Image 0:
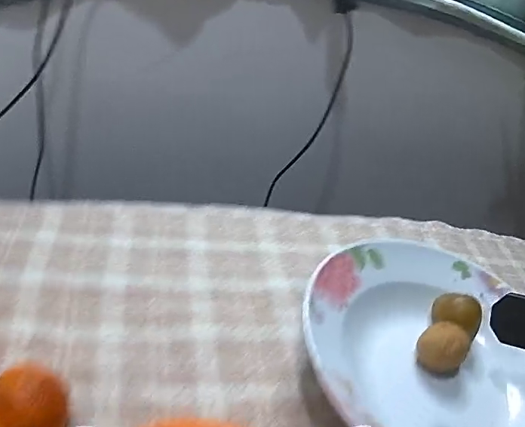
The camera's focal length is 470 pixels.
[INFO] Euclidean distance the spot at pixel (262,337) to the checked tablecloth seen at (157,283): 6.9 cm.
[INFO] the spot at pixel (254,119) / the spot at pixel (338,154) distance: 10.6 cm.
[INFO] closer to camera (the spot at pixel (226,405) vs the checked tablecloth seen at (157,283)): The spot at pixel (226,405).
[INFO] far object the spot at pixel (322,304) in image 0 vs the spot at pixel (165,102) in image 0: The spot at pixel (165,102) in image 0.
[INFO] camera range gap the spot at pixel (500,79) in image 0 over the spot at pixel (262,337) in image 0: 24.8 cm.
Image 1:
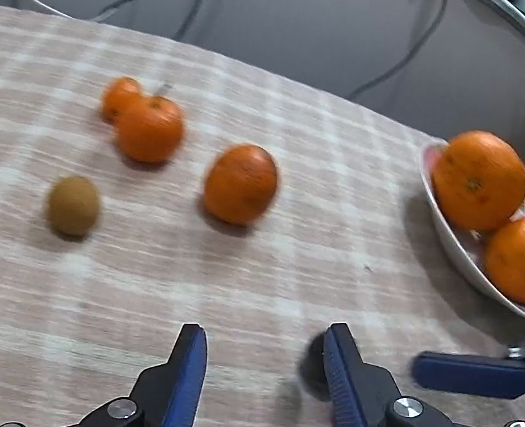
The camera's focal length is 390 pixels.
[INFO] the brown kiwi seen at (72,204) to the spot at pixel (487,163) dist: 24.8 cm.
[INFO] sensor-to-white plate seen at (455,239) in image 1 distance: 21.2 cm.
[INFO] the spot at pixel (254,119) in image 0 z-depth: 47.1 cm.
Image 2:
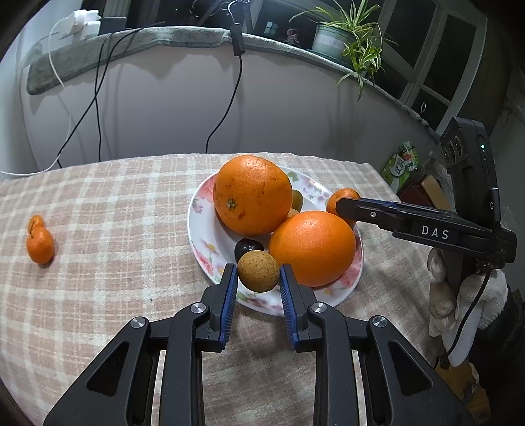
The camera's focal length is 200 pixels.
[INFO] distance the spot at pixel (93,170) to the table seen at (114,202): 8.4 cm.
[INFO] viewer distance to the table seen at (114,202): 18.6 cm.
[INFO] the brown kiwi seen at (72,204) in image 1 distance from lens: 14.7 cm.
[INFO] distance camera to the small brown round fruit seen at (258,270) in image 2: 11.2 cm.
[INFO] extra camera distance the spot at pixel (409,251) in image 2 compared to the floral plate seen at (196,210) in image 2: 8.5 cm.
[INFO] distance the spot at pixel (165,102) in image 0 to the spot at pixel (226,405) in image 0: 32.1 cm.
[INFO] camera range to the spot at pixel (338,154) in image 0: 51.6 cm.
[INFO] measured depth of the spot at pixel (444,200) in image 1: 26.1 cm.
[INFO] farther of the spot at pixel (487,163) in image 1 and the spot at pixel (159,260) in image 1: The spot at pixel (487,163) in image 1.
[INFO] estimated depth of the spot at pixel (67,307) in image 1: 13.2 cm.
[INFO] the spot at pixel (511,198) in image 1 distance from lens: 23.1 cm.
